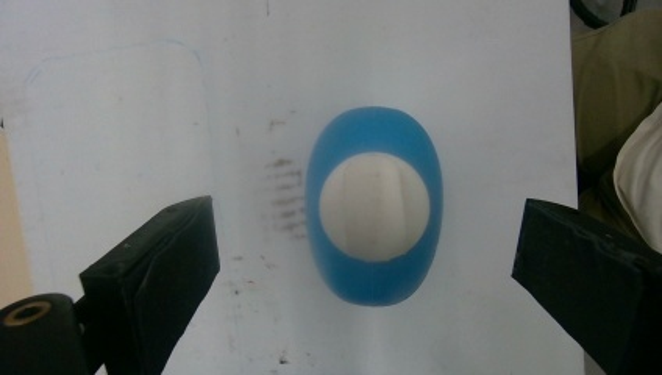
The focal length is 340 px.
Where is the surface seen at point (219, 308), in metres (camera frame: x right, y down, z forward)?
(-0.103, 0.111, 0.312)

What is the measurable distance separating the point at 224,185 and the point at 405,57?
19.0cm

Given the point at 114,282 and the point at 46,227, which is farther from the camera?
the point at 46,227

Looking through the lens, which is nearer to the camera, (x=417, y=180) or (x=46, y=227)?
(x=417, y=180)

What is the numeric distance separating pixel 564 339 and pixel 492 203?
0.129 metres

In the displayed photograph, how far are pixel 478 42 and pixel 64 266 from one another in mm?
427

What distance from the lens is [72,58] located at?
0.308 m

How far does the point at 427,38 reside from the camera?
27.5 cm

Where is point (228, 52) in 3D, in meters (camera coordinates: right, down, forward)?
(-0.089, -0.117, 0.293)

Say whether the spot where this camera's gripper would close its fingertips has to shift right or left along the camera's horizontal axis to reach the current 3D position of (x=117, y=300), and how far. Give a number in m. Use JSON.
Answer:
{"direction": "left", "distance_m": 0.047}

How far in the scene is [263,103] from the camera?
293 millimetres

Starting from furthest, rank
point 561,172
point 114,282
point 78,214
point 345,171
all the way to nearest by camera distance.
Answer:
1. point 78,214
2. point 561,172
3. point 345,171
4. point 114,282

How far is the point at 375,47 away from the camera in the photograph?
0.280 metres

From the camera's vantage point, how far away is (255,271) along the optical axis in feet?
1.002

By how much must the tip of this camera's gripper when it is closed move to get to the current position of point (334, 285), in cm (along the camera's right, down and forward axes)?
(-0.8, 3.1, 1.9)

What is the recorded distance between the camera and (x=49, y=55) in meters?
0.311

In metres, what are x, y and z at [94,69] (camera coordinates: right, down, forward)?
(-0.216, -0.108, 0.307)

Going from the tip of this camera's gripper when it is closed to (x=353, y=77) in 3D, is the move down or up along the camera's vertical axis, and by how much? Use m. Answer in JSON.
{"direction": "up", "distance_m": 0.100}

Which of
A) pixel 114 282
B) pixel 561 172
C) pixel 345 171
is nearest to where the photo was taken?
pixel 114 282

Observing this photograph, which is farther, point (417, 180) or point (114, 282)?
point (417, 180)

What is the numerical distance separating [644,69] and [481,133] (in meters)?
0.237

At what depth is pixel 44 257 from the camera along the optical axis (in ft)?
1.076

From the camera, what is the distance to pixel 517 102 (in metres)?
0.271

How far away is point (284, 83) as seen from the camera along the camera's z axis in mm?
290

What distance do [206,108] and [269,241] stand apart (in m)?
0.130

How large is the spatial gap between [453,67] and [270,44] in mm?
154

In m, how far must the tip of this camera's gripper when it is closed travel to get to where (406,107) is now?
0.191
